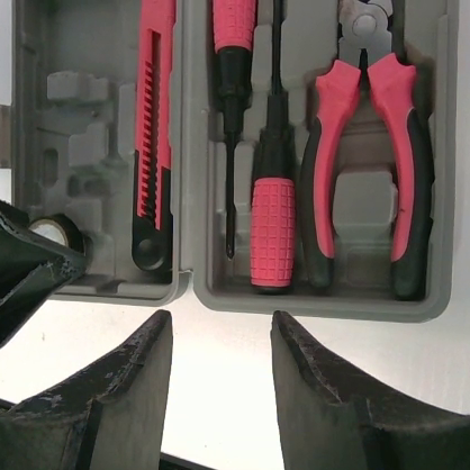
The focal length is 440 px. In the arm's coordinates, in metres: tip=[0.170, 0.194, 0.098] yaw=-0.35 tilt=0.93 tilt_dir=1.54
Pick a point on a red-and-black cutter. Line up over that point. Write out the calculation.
Red-and-black cutter: pixel (365, 53)
Going straight down, the gripper lands at: (278, 299)
Offset right in the picture: about 0.041 m
Offset up in the picture: about 0.114 m
Picture right, in the arm's axes = (cos(yaw), sin(yaw)) = (cos(-0.35), sin(-0.35)) = (0.939, -0.343)
Picture up, in the arm's axes = (-sin(yaw), cos(yaw)) = (0.343, 0.939)
Move = offset right * picture right + offset up * picture up = 0.041 * (0.939, -0.343) + 0.114 * (0.343, 0.939) = (0.078, 0.093) m
Target = tip + move = (0.170, 0.194) + (0.078, 0.093) = (0.248, 0.287) m
Distance to move = sqrt(0.078^2 + 0.093^2) = 0.121 m
Already lined up (within 0.02 m)? 0.121 >= 0.02, so no
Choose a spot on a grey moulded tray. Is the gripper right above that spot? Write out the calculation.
Grey moulded tray: pixel (69, 120)
Going straight down, the gripper lands at: (278, 299)
Offset right in the picture: about -0.138 m
Offset up in the picture: about 0.107 m
Picture right, in the arm's axes = (cos(yaw), sin(yaw)) = (cos(-0.35), sin(-0.35)) = (0.939, -0.343)
Picture up, in the arm's axes = (-sin(yaw), cos(yaw)) = (0.343, 0.939)
Move = offset right * picture right + offset up * picture up = -0.138 * (0.939, -0.343) + 0.107 * (0.343, 0.939) = (-0.093, 0.148) m
Target = tip + move = (0.170, 0.194) + (-0.093, 0.148) = (0.077, 0.342) m
Distance to move = sqrt((-0.093)^2 + 0.148^2) = 0.175 m
Lined up (within 0.02 m)? 0.175 >= 0.02, so no
